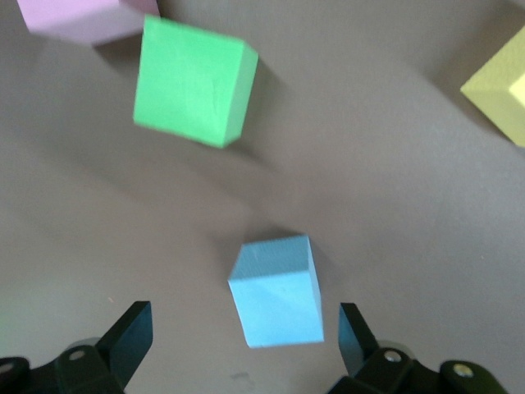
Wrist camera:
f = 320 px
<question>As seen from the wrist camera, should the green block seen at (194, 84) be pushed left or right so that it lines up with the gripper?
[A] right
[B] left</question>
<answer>A</answer>
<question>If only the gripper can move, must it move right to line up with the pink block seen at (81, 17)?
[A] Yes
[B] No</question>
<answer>B</answer>
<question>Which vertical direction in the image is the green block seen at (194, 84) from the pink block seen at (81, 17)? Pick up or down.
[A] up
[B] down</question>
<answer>B</answer>
